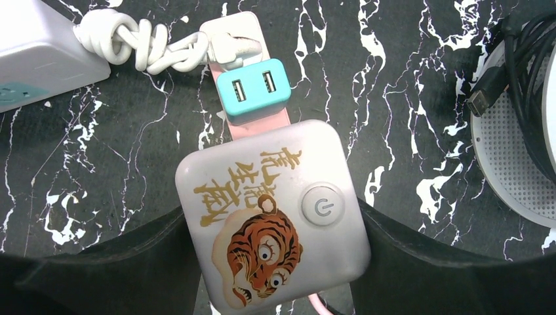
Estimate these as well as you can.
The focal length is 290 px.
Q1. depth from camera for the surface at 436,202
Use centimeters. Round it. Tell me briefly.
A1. From the viewpoint of this photo, the surface at 436,202 is 25 cm away.

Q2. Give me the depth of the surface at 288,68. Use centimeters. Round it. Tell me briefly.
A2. From the lens, the surface at 288,68 is about 24 cm away.

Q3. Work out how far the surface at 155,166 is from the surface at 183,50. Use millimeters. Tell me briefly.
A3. The distance separating the surface at 155,166 and the surface at 183,50 is roughly 96 mm.

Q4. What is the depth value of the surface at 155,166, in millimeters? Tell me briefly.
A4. The depth of the surface at 155,166 is 228 mm.

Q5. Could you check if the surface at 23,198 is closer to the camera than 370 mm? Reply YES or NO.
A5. YES

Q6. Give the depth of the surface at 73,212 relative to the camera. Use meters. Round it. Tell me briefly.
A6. The surface at 73,212 appears at a camera distance of 0.22 m.

